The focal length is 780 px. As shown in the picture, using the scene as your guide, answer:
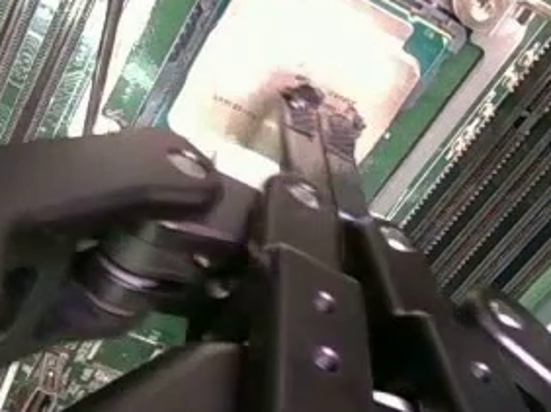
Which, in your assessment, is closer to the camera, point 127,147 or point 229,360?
point 229,360

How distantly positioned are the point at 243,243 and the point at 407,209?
79mm

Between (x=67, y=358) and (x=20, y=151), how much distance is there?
0.129 metres

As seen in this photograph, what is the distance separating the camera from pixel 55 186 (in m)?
0.094

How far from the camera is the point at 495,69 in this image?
0.166 m

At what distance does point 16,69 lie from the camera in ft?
0.523

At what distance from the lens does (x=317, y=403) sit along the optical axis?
7.8 cm

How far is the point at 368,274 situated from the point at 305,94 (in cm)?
5.1

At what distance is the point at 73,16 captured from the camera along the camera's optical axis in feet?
0.506

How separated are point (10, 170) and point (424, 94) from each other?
0.102 meters

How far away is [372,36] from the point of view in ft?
0.505

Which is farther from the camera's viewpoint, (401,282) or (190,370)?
(401,282)

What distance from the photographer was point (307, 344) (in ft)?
0.282

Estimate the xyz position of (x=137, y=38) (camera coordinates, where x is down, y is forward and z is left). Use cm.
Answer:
(-3.5, 15.8, 2.8)

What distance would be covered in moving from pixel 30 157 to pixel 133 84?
7.0 cm

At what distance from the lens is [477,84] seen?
0.552 feet

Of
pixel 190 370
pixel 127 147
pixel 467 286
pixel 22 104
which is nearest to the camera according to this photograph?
pixel 190 370

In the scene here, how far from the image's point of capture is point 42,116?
0.167m

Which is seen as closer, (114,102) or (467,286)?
(114,102)

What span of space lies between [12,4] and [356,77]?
0.071 metres

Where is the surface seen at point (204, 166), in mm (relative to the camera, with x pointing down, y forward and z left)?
(-6, 119, 11)

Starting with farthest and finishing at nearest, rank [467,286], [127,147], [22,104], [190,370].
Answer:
[467,286] > [22,104] > [127,147] > [190,370]

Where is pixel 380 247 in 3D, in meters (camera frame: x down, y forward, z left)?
(0.007, 0.127, -0.017)
